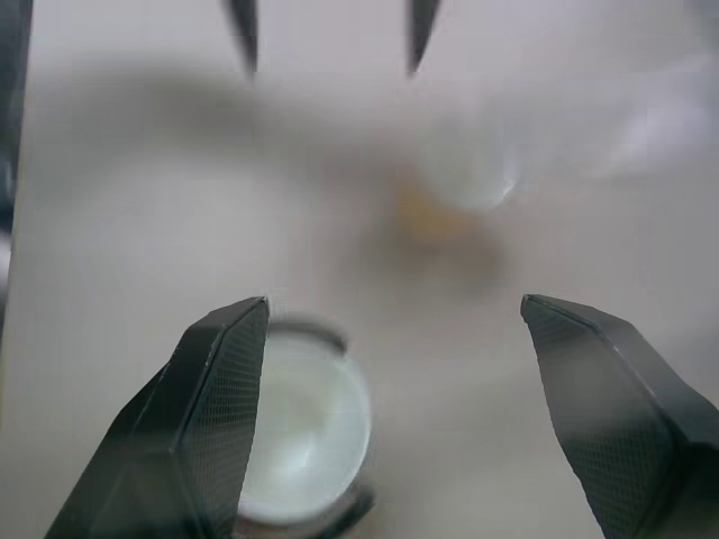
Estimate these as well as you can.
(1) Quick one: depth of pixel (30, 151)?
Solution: Approximately 33.6 cm
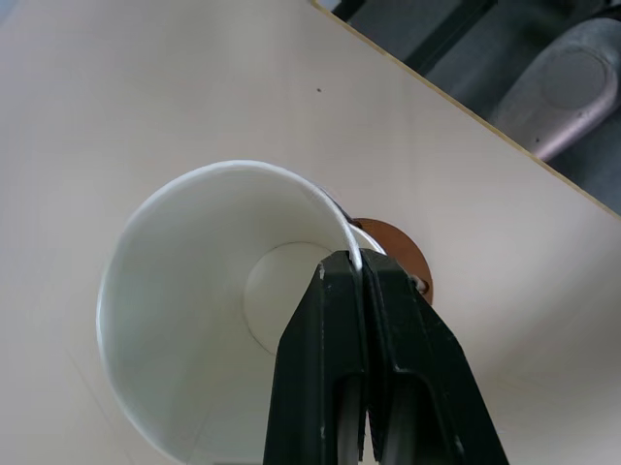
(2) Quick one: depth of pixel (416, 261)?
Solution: Approximately 27.5 cm
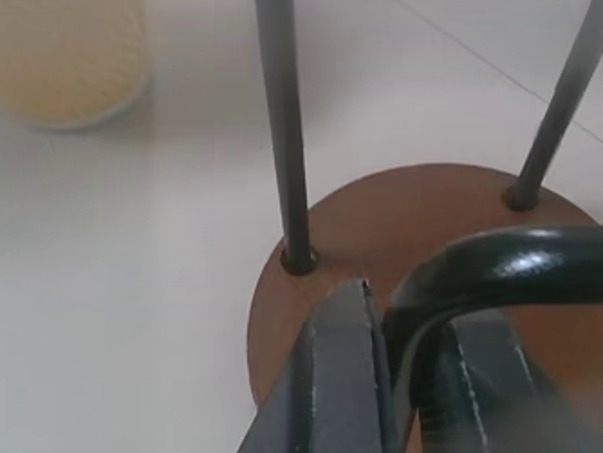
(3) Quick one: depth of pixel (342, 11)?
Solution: Approximately 26.0 cm
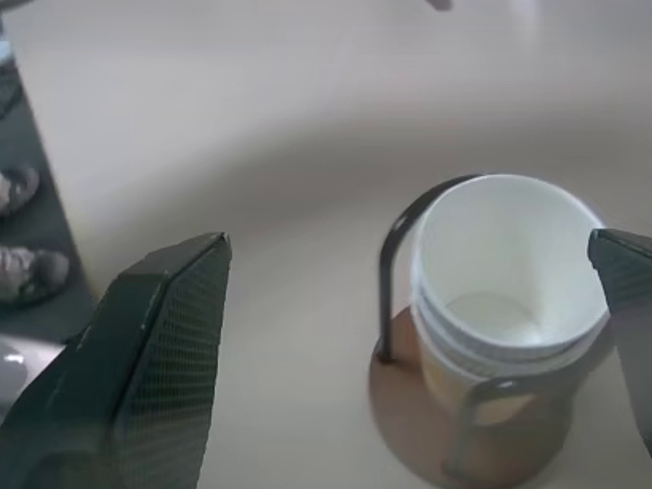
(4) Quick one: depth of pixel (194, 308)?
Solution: Approximately 8.6 cm
